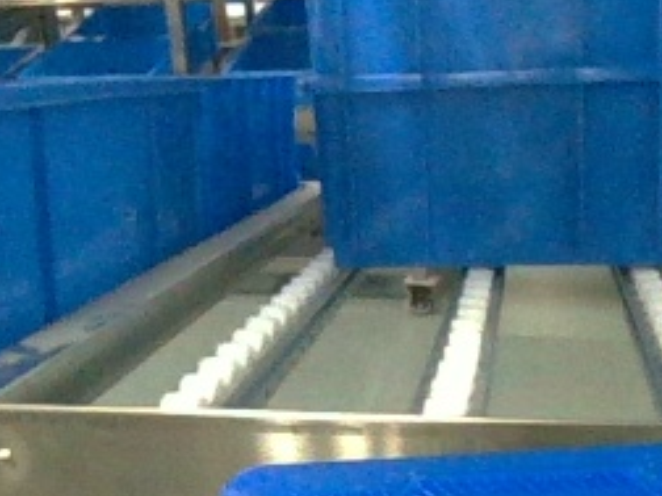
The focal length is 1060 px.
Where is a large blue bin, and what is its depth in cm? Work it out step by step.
Position in the image: (531, 164)
Endpoints: (511, 74), (519, 263)
Size in pixels = √((519 - 511)² + (263 - 74)²) = 189 px
Actual size ≈ 16.2 cm
Distance from the camera = focal length · actual size / size in pixels = 1060 · 16.2 / 189 = 90.9 cm
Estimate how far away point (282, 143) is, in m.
1.256
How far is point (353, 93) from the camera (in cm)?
91.6
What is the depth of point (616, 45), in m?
0.869
